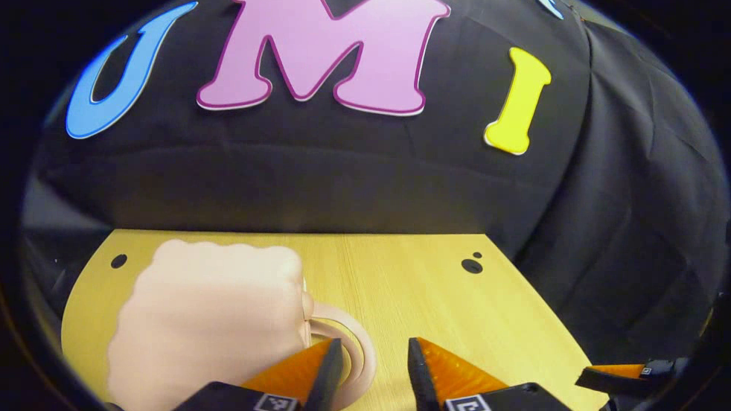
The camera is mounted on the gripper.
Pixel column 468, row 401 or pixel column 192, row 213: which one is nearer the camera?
pixel column 468, row 401
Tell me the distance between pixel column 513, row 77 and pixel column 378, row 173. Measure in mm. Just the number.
373
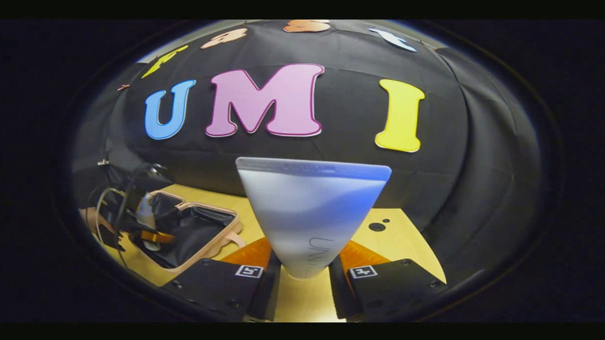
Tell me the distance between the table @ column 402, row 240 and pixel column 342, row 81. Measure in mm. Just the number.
534
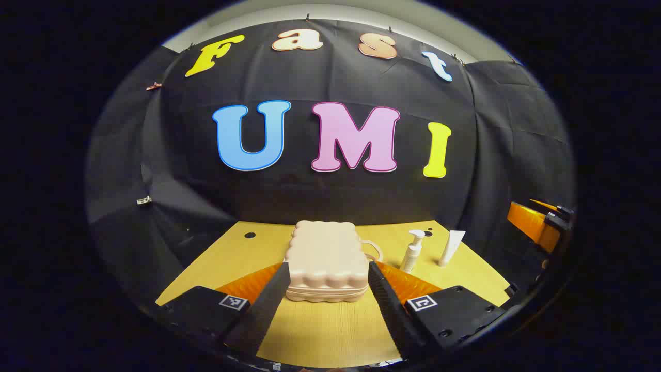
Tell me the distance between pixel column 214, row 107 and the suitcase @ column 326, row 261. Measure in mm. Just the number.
789
